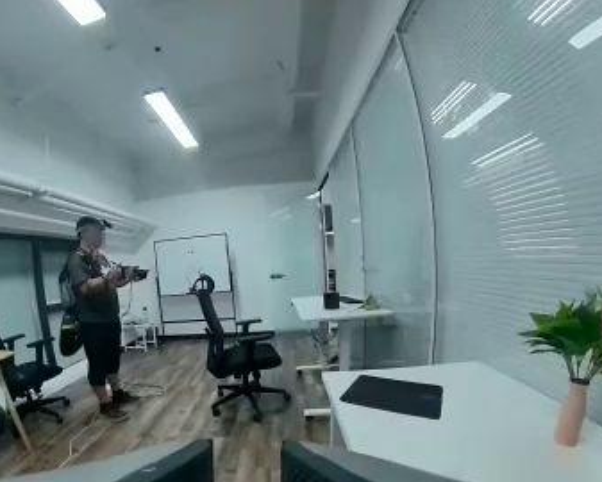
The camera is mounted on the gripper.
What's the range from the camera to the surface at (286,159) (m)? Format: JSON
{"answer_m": 4.94}

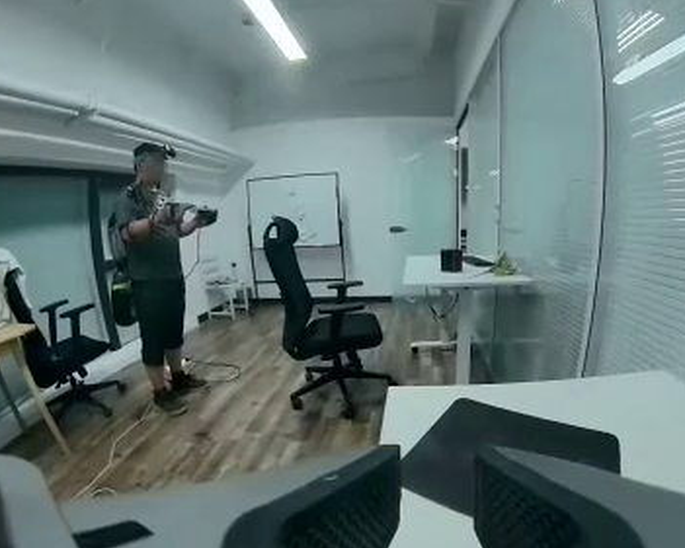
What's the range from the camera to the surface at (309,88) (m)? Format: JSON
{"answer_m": 4.23}

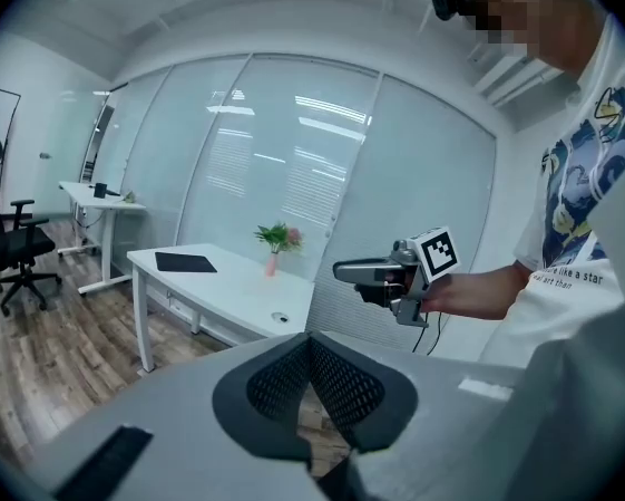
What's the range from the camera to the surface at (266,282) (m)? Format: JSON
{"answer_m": 0.85}

